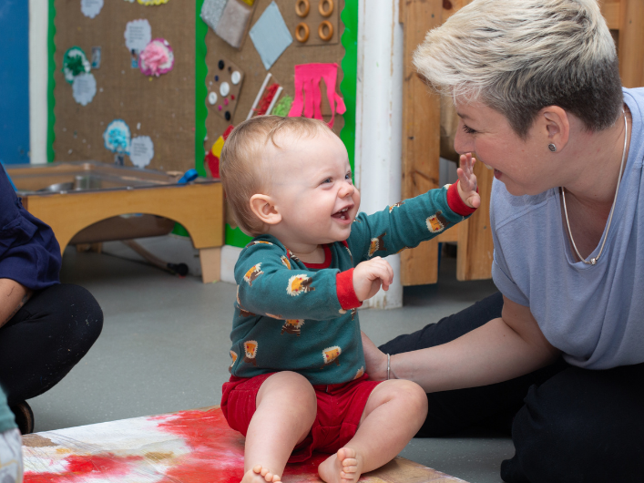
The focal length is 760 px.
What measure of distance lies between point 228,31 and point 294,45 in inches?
15.5

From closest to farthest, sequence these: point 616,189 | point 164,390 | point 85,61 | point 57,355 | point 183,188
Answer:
point 616,189
point 57,355
point 164,390
point 183,188
point 85,61

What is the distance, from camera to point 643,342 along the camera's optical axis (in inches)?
44.1

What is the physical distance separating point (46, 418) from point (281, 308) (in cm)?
89

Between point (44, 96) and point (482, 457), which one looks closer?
point (482, 457)

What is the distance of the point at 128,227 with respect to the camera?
309 cm

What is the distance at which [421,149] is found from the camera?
2.54 metres

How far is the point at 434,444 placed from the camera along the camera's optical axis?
1471 millimetres

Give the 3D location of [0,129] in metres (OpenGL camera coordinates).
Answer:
(-1.69, 0.59, -4.02)

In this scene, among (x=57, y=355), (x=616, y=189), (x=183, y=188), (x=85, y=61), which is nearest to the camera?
(x=616, y=189)

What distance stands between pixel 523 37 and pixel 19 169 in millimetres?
2808

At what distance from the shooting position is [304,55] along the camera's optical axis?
2.70m

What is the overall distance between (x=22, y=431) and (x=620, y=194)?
1.13 m

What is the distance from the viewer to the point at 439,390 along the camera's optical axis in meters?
1.37

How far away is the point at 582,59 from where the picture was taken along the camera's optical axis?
3.06 ft

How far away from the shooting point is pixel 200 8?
314 centimetres

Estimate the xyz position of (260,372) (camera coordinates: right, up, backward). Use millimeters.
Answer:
(-94, -198, -1149)

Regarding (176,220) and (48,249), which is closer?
(48,249)

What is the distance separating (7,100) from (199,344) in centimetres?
248

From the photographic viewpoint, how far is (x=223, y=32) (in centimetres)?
302

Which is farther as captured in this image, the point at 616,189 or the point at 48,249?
the point at 48,249

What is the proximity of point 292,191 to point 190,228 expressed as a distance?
78.7 inches

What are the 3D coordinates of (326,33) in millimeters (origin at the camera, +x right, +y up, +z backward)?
(16, 715, -2606)
